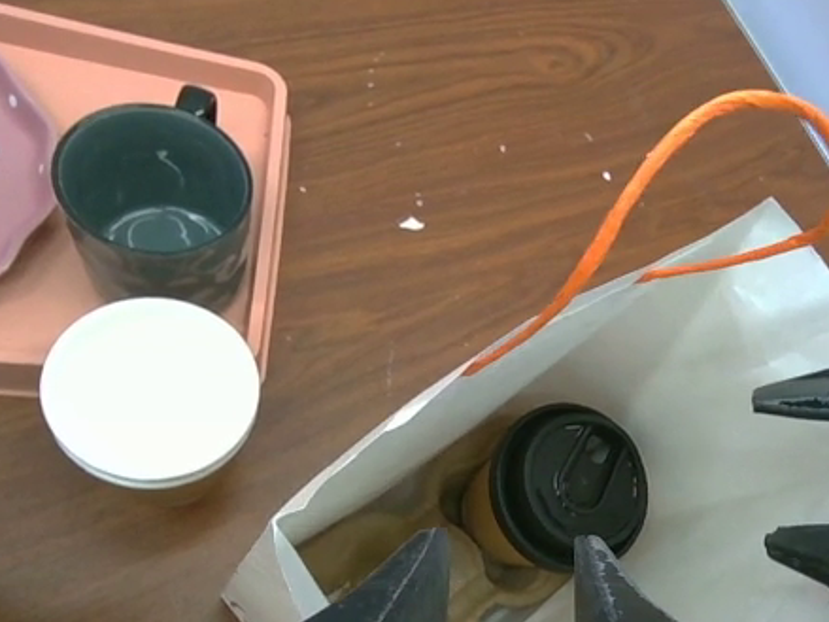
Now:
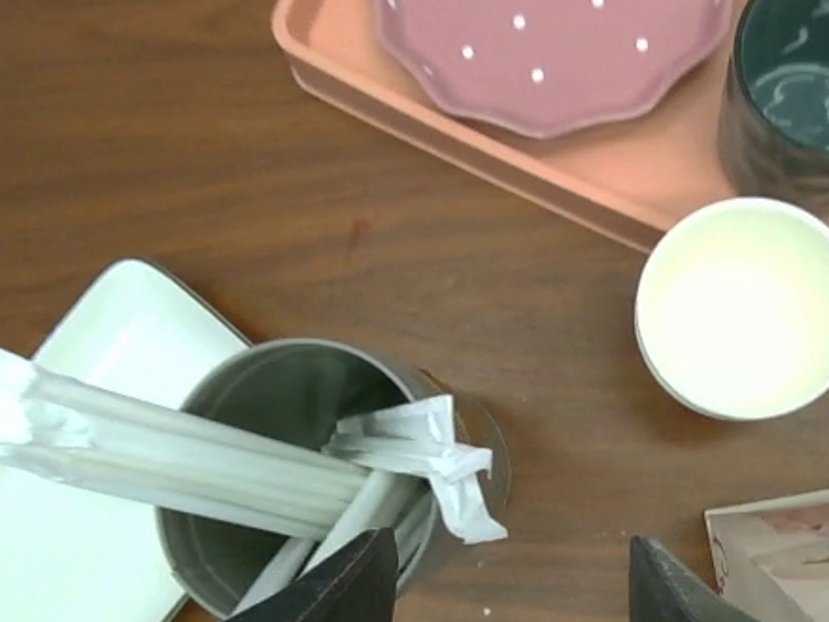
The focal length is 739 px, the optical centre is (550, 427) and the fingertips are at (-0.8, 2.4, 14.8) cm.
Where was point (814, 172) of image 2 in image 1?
[175, 276]
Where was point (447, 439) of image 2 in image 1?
out of view
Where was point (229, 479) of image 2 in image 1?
out of view
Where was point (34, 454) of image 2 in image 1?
out of view
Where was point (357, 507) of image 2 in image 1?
out of view
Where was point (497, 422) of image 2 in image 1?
out of view
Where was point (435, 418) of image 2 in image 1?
out of view
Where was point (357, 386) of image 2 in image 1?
out of view
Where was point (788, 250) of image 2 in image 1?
[170, 330]
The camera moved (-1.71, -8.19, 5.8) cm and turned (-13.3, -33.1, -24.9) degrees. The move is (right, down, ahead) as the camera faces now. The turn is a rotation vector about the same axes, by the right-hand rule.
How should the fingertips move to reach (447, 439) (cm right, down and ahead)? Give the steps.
In image 1: out of view, so can't triangulate
Estimated depth: about 20.9 cm
Right of the camera = (x - centre x) * depth / focal length = (447 - 550) * 20.9 / 739 = -2.9 cm
Down from the camera = (y - centre y) * depth / focal length = (439 - 427) * 20.9 / 739 = 0.3 cm
Offset = (right, down, depth) - fingertips = (-2.9, 0.3, 20.9) - (-0.8, 2.4, 14.8) = (-2.1, -2.1, 6.1) cm
Between the fingers? no
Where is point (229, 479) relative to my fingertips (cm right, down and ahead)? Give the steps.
In image 1: out of view, so can't triangulate
Estimated depth: about 26.7 cm
Right of the camera = (x - centre x) * depth / focal length = (229 - 550) * 26.7 / 739 = -11.6 cm
Down from the camera = (y - centre y) * depth / focal length = (479 - 427) * 26.7 / 739 = 1.9 cm
Offset = (right, down, depth) - fingertips = (-11.6, 1.9, 26.7) - (-0.8, 2.4, 14.8) = (-10.8, -0.5, 11.9) cm
Between the fingers? no
